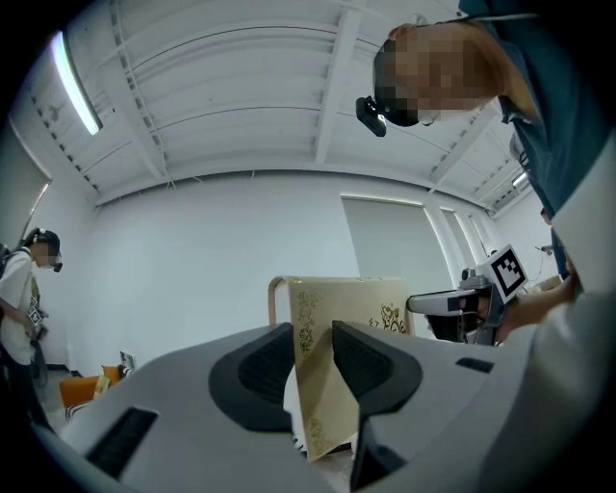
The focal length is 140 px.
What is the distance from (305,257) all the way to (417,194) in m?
1.914

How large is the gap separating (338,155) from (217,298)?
5.903 ft

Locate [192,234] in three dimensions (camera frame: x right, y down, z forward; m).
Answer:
(-1.077, -0.130, 1.088)

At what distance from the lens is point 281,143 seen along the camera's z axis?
50.32 inches

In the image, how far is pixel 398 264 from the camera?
1.337 meters

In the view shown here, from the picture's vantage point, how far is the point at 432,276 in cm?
134.3

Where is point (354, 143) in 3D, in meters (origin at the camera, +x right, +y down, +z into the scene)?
(0.460, -1.119, 1.311)

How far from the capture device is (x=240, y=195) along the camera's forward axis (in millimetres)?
1312

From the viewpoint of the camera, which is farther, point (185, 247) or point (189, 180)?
point (189, 180)

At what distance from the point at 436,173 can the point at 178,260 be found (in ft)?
10.608

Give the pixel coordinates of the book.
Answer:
(331, 371)

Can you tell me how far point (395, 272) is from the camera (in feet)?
4.223

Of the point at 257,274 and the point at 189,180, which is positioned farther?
the point at 189,180

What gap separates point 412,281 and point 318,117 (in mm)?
1838

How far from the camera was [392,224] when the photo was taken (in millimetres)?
1531

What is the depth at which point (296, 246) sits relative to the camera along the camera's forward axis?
3.841 feet

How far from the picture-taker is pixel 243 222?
119.8cm
